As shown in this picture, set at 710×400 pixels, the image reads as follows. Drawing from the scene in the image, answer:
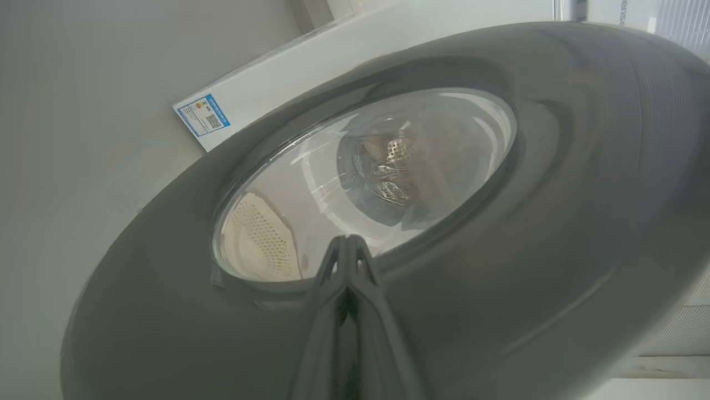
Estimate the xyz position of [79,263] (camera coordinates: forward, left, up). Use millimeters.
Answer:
(396, 419, -106)

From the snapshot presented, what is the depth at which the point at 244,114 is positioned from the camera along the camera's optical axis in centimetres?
54.2

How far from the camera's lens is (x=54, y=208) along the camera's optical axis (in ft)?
1.257

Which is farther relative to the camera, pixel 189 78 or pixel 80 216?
pixel 189 78

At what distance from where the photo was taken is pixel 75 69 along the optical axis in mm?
439

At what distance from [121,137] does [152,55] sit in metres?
0.213

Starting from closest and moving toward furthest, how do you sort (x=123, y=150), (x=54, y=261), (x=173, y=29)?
1. (x=54, y=261)
2. (x=123, y=150)
3. (x=173, y=29)

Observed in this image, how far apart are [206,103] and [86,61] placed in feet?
0.667

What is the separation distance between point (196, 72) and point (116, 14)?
0.177 meters

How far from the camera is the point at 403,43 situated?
39.2cm

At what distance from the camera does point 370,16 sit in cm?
38.5

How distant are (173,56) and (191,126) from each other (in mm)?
179

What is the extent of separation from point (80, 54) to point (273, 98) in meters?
0.342

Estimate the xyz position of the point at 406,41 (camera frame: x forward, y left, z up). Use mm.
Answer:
(389, -76, 221)

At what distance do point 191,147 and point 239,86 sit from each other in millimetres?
213

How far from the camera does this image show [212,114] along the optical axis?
560 millimetres

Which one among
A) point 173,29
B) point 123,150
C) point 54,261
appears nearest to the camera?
point 54,261

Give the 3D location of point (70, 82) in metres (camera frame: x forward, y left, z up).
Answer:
(0.429, 0.476, 0.187)

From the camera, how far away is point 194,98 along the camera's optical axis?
21.61 inches

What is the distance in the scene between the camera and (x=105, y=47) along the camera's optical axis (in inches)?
19.21

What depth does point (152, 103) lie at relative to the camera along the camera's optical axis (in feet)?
1.807

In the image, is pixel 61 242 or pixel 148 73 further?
pixel 148 73

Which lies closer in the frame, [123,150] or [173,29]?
[123,150]
